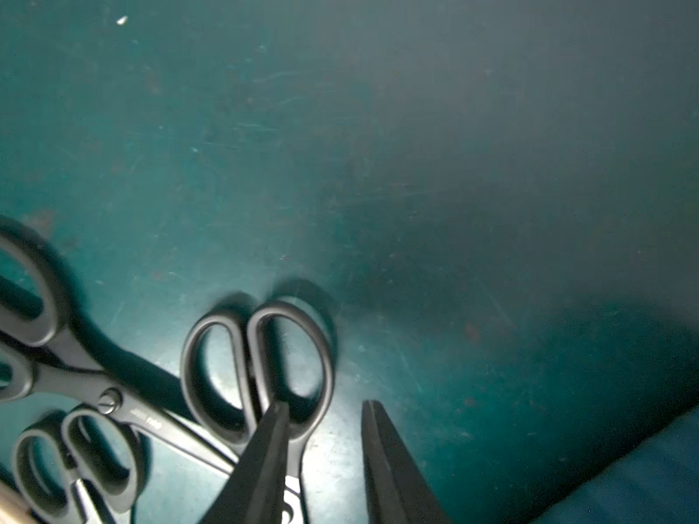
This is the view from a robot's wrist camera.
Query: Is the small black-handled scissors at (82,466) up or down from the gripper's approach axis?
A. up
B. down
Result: B. down
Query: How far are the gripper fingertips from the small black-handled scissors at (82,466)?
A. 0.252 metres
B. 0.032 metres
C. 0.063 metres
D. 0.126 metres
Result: D. 0.126 metres
